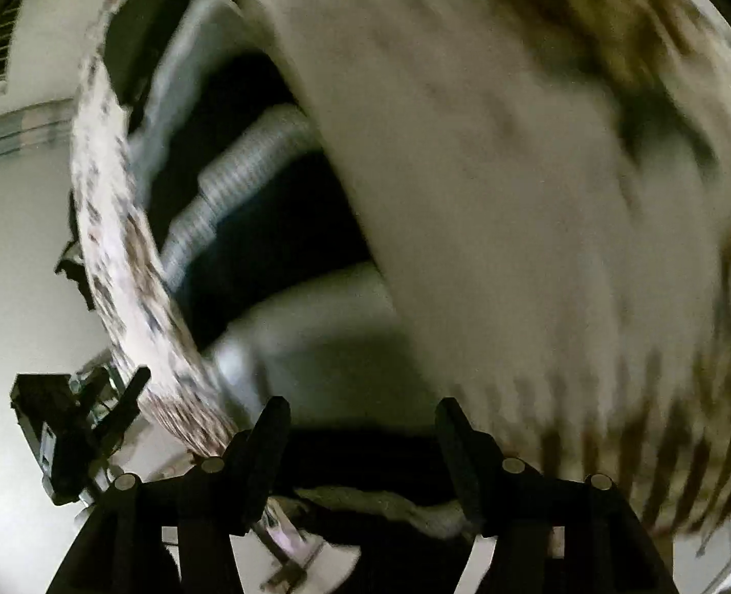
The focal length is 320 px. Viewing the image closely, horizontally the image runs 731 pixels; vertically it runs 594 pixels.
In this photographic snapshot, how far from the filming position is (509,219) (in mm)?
108

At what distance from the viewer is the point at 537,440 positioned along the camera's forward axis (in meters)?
0.121

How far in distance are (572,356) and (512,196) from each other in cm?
6.7

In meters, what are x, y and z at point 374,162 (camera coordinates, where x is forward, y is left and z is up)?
(0.132, -0.004, 0.060)

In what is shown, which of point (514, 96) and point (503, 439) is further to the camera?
point (503, 439)

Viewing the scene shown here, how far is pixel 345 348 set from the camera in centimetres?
17.0

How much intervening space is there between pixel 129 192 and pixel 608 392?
49.1cm

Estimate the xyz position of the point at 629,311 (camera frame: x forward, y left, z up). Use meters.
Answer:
(0.088, -0.100, -0.003)

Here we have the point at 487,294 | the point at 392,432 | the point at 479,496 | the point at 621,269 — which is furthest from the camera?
the point at 392,432

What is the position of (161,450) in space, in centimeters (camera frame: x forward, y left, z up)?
(167.5, 143.4, -103.8)

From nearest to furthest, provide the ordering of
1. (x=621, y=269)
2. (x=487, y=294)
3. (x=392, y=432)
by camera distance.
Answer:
(x=621, y=269)
(x=487, y=294)
(x=392, y=432)

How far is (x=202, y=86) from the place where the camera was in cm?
18.2

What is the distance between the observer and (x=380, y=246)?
141mm

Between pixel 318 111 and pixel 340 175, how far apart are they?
39mm

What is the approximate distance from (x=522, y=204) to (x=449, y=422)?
0.268 feet

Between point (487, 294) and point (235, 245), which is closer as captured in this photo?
point (487, 294)

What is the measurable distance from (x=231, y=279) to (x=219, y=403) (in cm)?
15.7

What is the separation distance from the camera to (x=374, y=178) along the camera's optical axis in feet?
0.438

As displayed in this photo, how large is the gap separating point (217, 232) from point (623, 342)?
0.246 meters

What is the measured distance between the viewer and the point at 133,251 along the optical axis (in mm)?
336

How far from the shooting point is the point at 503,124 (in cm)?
9.8

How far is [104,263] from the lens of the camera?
479mm

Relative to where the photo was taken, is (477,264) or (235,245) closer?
(477,264)
